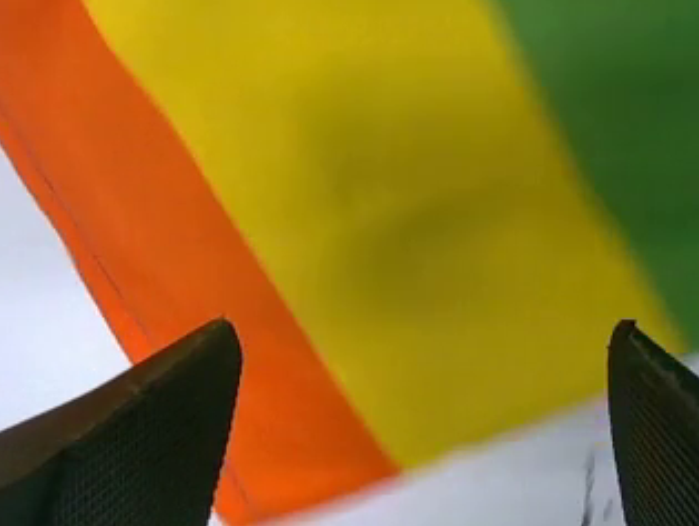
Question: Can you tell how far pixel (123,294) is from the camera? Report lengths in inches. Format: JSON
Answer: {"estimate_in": 8.4}

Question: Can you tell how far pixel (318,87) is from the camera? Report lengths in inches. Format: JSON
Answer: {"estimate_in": 7.0}

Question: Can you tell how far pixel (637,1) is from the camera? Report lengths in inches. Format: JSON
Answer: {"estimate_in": 6.2}

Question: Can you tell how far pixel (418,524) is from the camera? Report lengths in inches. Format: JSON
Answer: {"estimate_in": 8.7}

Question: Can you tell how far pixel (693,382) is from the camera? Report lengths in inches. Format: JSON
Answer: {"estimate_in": 4.3}

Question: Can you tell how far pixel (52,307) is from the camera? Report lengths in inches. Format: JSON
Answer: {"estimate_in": 8.7}

